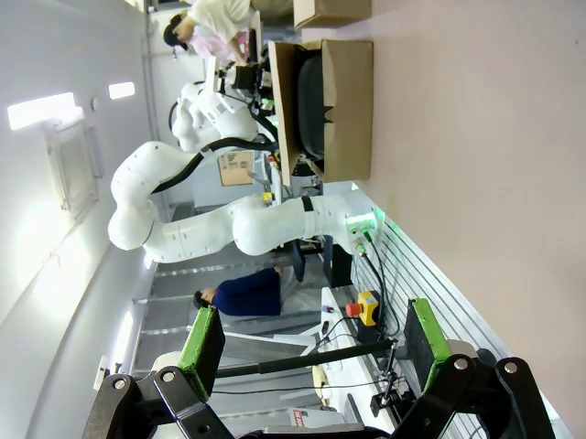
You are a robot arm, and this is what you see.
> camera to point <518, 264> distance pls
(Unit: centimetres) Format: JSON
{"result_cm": 25.2}
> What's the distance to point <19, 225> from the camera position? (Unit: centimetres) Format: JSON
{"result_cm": 166.2}
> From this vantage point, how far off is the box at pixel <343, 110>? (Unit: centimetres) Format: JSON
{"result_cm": 51.0}
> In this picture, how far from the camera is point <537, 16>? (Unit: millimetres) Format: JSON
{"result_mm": 172}
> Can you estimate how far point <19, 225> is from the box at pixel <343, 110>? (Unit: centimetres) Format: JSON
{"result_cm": 220.2}
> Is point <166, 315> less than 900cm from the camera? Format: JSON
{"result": true}
